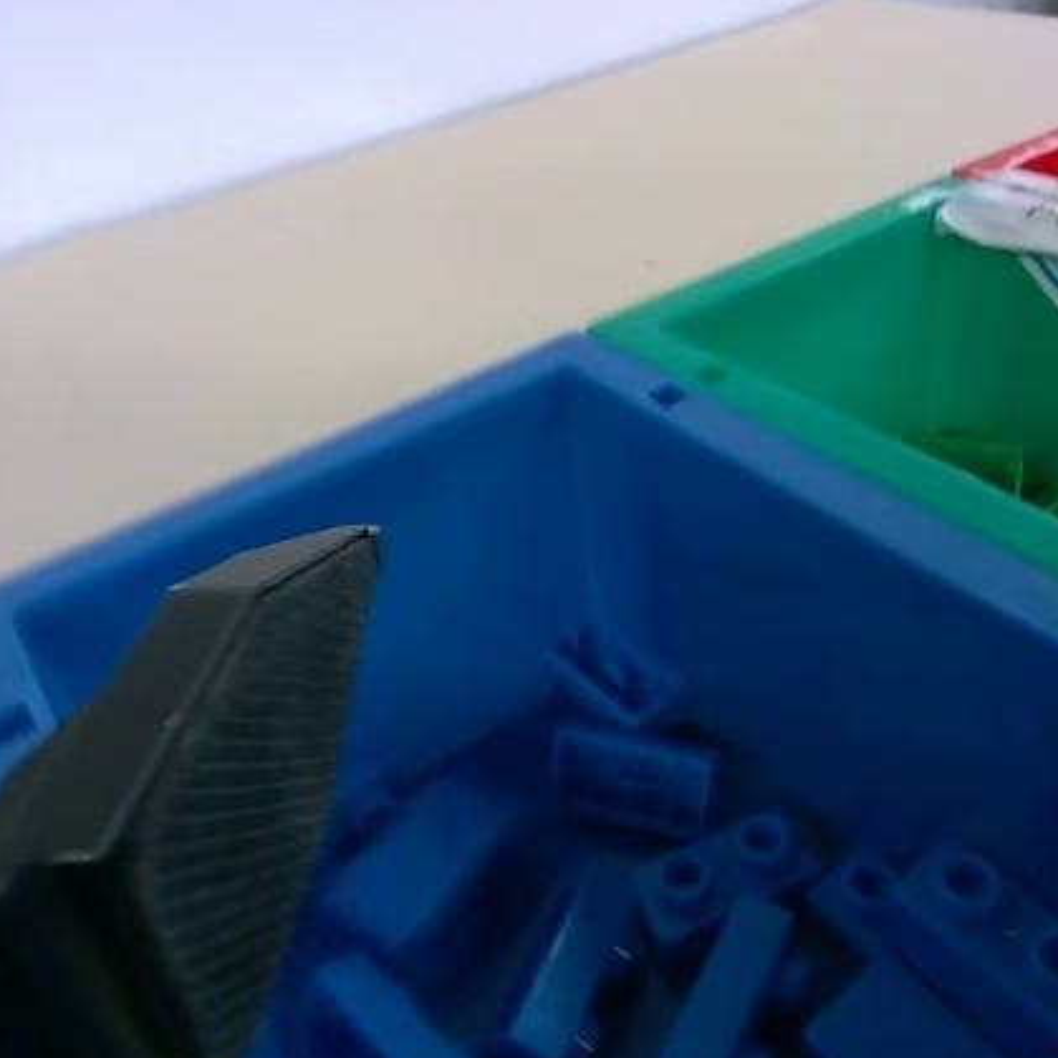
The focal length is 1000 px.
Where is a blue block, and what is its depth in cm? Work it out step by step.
Location: (640, 781)
Edges: (551, 765), (709, 797)
Size in the image = √((709 − 551)² + (797 − 765)²) = 161 px
Real size ≈ 3.2 cm
Distance = focal length × real size / size in the image = 1000 × 3.2 / 161 = 19.9 cm
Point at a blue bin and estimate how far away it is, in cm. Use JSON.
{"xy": [584, 521], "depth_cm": 20.7}
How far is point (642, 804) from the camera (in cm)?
19.4
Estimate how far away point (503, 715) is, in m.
0.21
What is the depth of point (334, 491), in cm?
16.8
